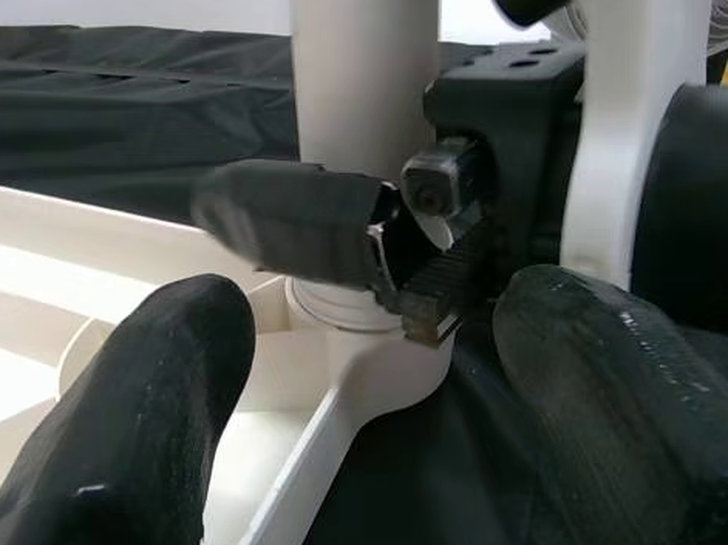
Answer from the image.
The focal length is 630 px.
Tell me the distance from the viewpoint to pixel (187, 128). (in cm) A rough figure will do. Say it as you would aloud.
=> thirty-six centimetres
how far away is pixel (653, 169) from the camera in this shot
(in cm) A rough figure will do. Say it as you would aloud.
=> eleven centimetres
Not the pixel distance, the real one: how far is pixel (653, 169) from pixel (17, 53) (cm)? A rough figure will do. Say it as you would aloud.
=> fifty-five centimetres
